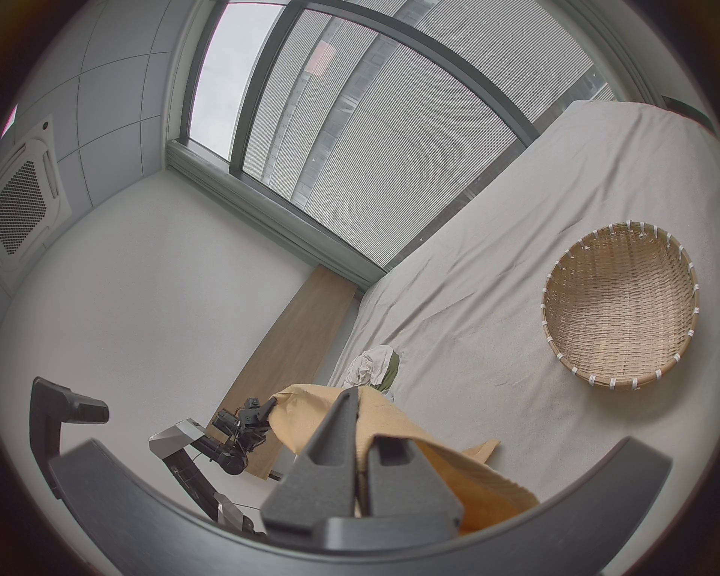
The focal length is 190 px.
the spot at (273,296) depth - 134 cm
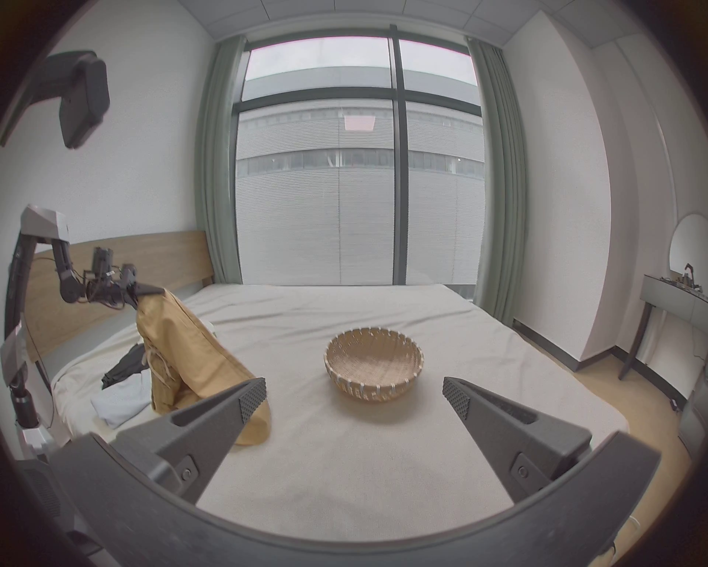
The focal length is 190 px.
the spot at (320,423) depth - 37 cm
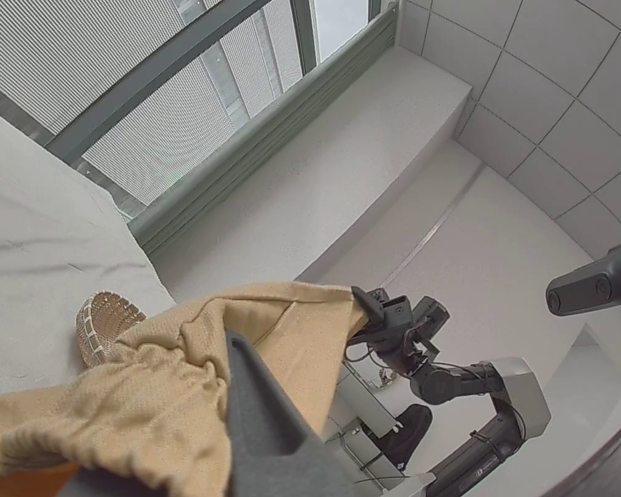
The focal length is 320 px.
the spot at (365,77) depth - 249 cm
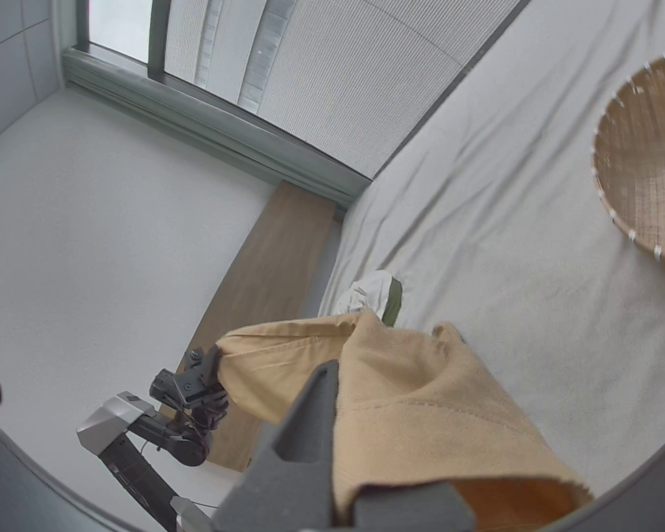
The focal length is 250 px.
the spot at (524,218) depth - 37 cm
